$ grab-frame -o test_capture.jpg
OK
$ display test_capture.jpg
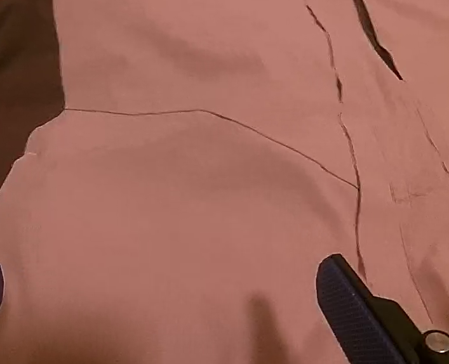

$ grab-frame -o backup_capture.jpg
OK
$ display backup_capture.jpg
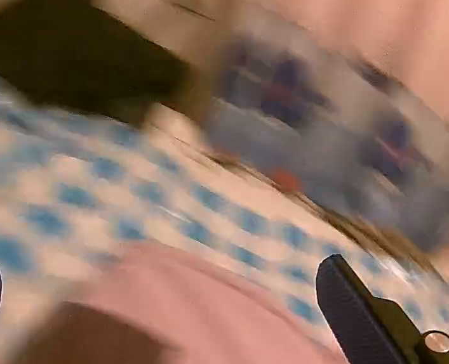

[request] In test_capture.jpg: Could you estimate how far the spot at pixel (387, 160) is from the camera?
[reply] 0.220 meters
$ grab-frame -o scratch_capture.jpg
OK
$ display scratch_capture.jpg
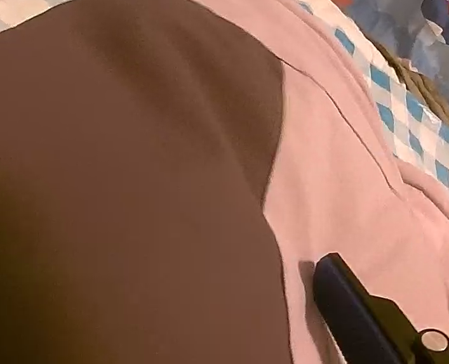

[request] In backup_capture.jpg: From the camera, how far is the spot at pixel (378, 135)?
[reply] 1.143 meters
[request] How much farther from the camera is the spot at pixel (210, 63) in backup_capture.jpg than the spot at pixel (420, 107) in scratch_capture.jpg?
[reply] 0.344 meters
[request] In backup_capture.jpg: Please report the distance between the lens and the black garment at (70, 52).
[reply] 0.730 meters
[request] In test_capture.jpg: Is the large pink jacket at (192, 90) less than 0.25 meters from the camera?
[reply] yes
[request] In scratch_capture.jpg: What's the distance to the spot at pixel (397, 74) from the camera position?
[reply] 0.825 meters
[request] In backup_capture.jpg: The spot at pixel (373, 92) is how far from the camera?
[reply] 1.144 meters
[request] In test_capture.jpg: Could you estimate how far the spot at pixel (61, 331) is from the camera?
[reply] 0.135 meters
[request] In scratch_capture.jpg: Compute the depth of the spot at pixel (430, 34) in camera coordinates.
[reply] 0.918 meters
